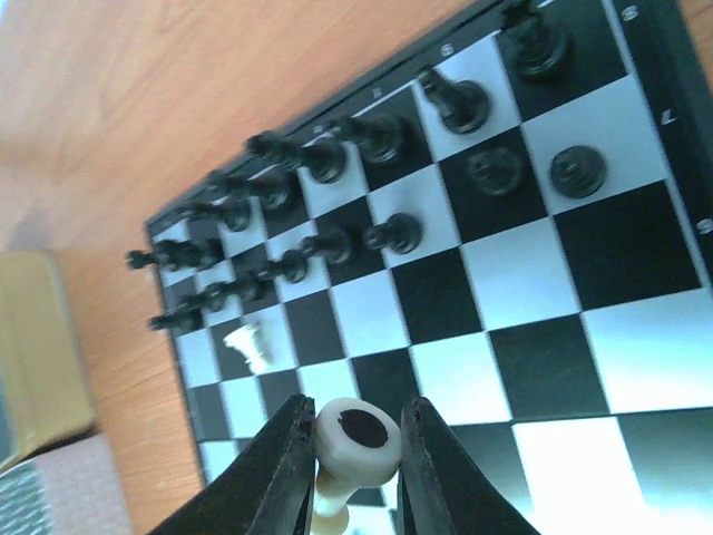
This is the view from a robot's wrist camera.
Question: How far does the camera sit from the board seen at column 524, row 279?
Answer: By my estimate, the board seen at column 524, row 279 is 14.4 centimetres from the camera.

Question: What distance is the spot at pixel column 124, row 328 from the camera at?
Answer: In camera coordinates, the spot at pixel column 124, row 328 has a depth of 33.9 centimetres.

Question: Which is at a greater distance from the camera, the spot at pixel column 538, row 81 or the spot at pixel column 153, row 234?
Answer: Between the spot at pixel column 538, row 81 and the spot at pixel column 153, row 234, the more distant from the lens is the spot at pixel column 153, row 234.

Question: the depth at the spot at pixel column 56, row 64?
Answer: The spot at pixel column 56, row 64 lies at roughly 37.8 centimetres from the camera.

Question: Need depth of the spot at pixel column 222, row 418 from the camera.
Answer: The distance from the camera to the spot at pixel column 222, row 418 is 24.6 centimetres.

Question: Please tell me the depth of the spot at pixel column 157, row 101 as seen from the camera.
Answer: The spot at pixel column 157, row 101 lies at roughly 29.1 centimetres from the camera.

